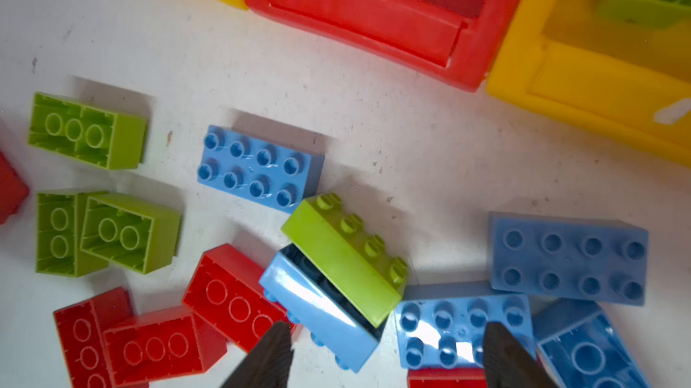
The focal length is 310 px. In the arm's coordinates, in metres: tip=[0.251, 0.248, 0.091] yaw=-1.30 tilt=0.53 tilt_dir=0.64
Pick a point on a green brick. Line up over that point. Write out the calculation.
Green brick: pixel (327, 233)
Spot straight below the gripper: (406, 273)
Offset right in the picture: about -0.036 m
Offset up in the picture: about 0.019 m
Picture right, in the arm's axes = (cos(yaw), sin(yaw)) = (cos(-1.30), sin(-1.30)) = (0.267, -0.964)
Picture up, in the arm's axes = (-sin(yaw), cos(yaw)) = (0.964, 0.267)
Move = offset right * picture right + offset up * picture up = -0.036 * (0.267, -0.964) + 0.019 * (0.964, 0.267) = (0.009, 0.040) m
New position = tip + move = (0.251, 0.248) + (0.009, 0.040) = (0.260, 0.288) m
Length of the move = sqrt(0.009^2 + 0.040^2) = 0.041 m
Lined up before the move (within 0.02 m)? 0.041 >= 0.02, so no
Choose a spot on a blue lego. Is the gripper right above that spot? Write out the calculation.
Blue lego: pixel (293, 281)
Spot straight below the gripper: (406, 273)
Offset right in the picture: about -0.054 m
Offset up in the picture: about -0.004 m
Picture right, in the arm's axes = (cos(yaw), sin(yaw)) = (cos(-1.30), sin(-1.30)) = (0.267, -0.964)
Picture up, in the arm's axes = (-sin(yaw), cos(yaw)) = (0.964, 0.267)
Move = offset right * picture right + offset up * picture up = -0.054 * (0.267, -0.964) + (-0.004) * (0.964, 0.267) = (-0.018, 0.051) m
New position = tip + move = (0.251, 0.248) + (-0.018, 0.051) = (0.233, 0.299) m
Length of the move = sqrt((-0.018)^2 + 0.051^2) = 0.054 m
Lined up (within 0.02 m)? 0.054 >= 0.02, so no
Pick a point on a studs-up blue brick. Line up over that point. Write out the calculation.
Studs-up blue brick: pixel (566, 258)
Spot straight below the gripper: (406, 273)
Offset right in the picture: about 0.072 m
Offset up in the picture: about 0.010 m
Picture right, in the arm's axes = (cos(yaw), sin(yaw)) = (cos(-1.30), sin(-1.30)) = (0.267, -0.964)
Picture up, in the arm's axes = (-sin(yaw), cos(yaw)) = (0.964, 0.267)
Move = offset right * picture right + offset up * picture up = 0.072 * (0.267, -0.964) + 0.010 * (0.964, 0.267) = (0.029, -0.067) m
New position = tip + move = (0.251, 0.248) + (0.029, -0.067) = (0.280, 0.181) m
Length of the move = sqrt(0.029^2 + (-0.067)^2) = 0.073 m
Lined up before the move (within 0.02 m)? 0.073 >= 0.02, so no
